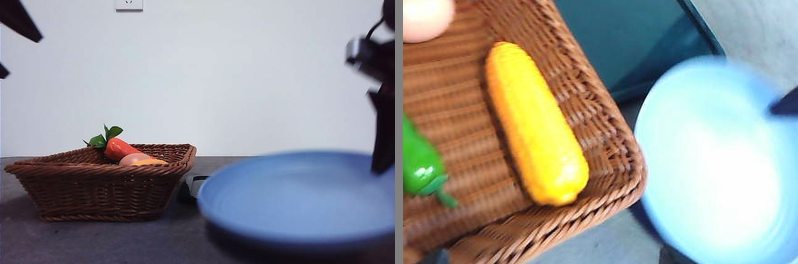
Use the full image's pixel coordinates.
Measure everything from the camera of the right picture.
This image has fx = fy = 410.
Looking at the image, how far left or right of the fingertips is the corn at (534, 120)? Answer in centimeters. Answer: 1.6 cm to the left.
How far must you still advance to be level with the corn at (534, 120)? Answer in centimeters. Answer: About 18.0 cm.
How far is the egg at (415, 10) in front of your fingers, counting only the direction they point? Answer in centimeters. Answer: About 21.5 cm.
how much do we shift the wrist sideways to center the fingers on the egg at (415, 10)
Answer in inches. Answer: 4.1 in to the left.
